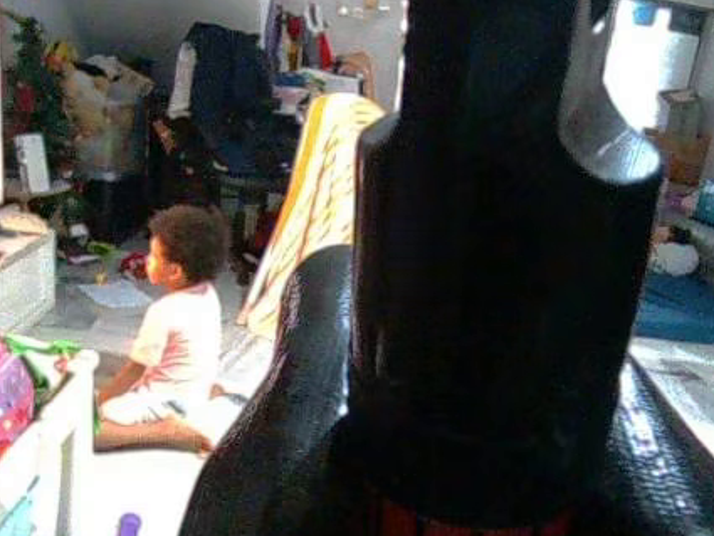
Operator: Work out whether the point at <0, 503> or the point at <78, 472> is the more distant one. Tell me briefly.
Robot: The more distant is the point at <78, 472>.
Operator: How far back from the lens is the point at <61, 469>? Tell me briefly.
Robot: It's 117.7 centimetres away.
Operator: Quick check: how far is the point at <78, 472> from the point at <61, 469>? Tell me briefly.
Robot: About 2.8 centimetres apart.
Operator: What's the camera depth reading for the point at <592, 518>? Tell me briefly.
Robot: I'd estimate 5.8 centimetres.
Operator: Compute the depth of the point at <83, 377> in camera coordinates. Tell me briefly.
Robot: Depth: 112.6 centimetres.
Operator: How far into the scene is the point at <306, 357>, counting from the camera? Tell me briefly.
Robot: The point at <306, 357> sits about 7.1 centimetres away.
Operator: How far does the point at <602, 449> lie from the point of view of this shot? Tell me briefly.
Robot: The camera is 5.8 centimetres from the point at <602, 449>.
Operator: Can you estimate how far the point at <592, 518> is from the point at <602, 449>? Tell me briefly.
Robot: About 0.6 centimetres, straight-line.
